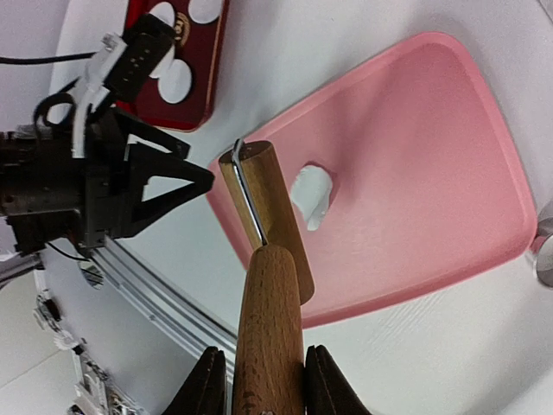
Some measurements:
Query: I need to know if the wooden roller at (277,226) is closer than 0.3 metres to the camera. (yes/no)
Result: yes
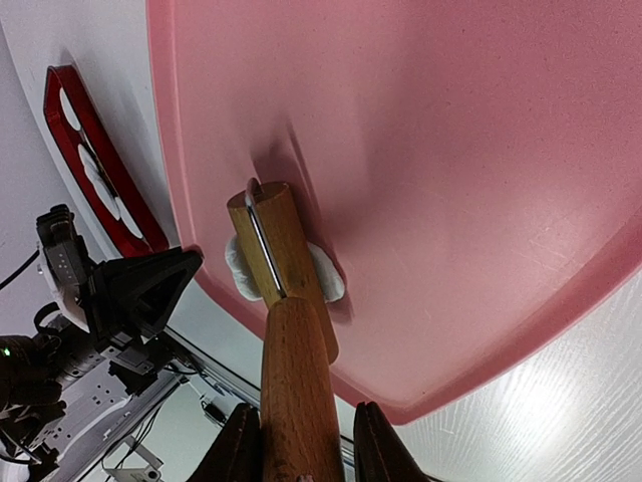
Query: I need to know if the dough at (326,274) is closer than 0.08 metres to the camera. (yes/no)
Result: no
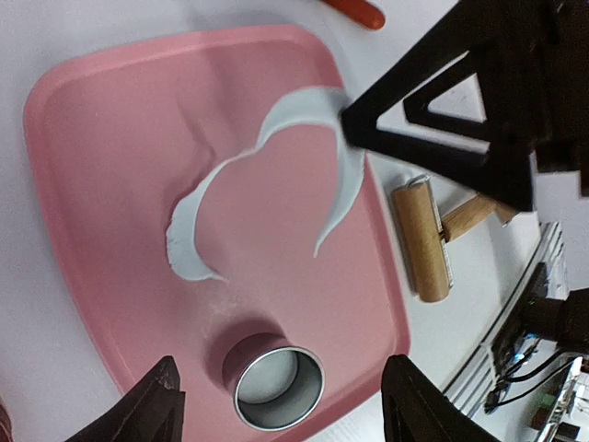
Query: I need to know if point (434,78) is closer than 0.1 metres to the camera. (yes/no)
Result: no
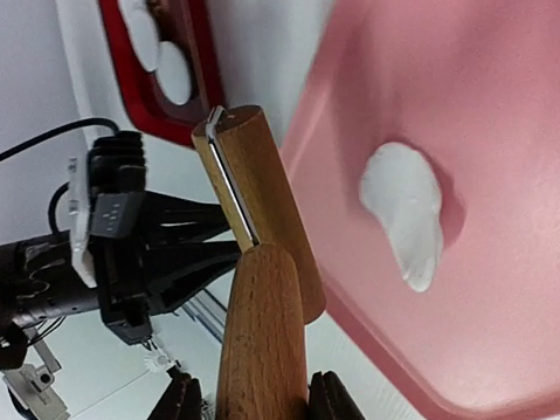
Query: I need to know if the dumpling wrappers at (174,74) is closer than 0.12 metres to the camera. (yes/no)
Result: no
